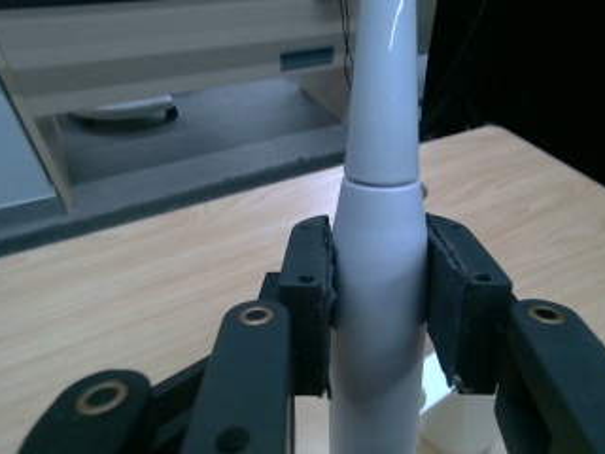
the toothbrush z-depth:
0.087 m
